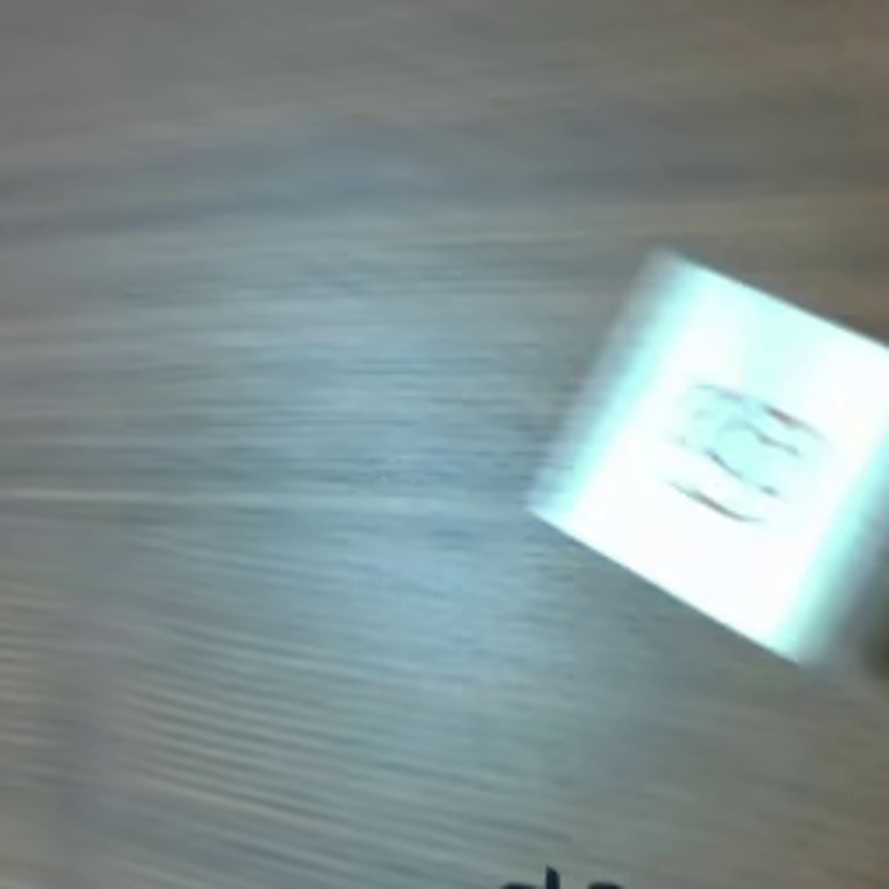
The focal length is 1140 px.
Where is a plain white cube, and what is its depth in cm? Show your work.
Location: (764, 474)
Edges: (697, 608), (838, 326)
Apparent span = √((838 − 697)² + (608 − 326)²) = 315 px
Physical span ≈ 3.0 cm
Depth = focal length × physical span ÷ apparent span = 1140 × 3.0 ÷ 315 = 10.9 cm
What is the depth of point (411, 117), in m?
0.172
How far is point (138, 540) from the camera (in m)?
0.183
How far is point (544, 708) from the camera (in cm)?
14.9
